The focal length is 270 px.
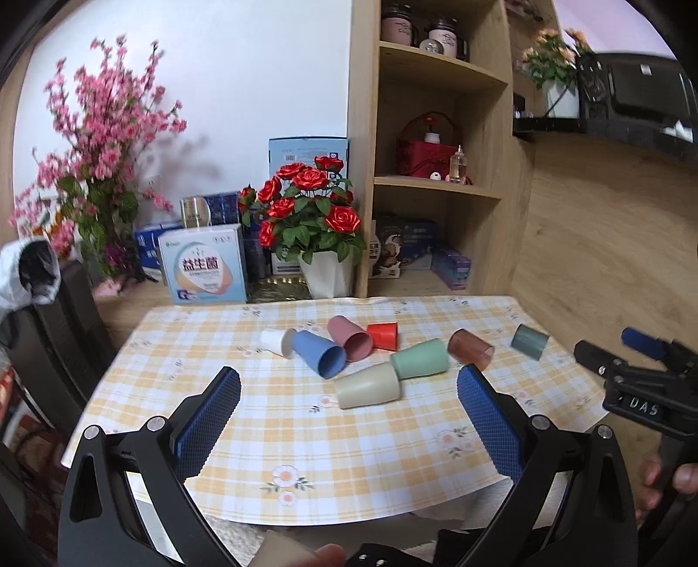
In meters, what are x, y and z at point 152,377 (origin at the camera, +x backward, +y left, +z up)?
(-0.454, 0.430, -0.194)

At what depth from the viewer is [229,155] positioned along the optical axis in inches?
33.93

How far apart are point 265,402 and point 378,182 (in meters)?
0.557

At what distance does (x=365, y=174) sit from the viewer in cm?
63.9

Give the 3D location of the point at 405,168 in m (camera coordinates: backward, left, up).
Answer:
(-0.848, -0.203, 0.419)

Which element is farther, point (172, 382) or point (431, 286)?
point (431, 286)

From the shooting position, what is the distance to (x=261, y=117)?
0.812 metres

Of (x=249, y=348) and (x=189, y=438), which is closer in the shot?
(x=189, y=438)

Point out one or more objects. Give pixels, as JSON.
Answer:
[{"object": "dark chair", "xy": [56, 332]}]

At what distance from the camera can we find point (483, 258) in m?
0.823

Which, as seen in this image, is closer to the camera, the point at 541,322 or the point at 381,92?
the point at 541,322

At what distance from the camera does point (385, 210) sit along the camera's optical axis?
40.23 inches

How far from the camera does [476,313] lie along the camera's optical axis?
0.753 m

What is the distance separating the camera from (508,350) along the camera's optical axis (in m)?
0.590

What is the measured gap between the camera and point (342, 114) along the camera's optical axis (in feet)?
2.776

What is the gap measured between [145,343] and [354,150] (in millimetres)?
825

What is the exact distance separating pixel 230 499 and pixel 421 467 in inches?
11.45

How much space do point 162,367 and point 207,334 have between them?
6.08 inches
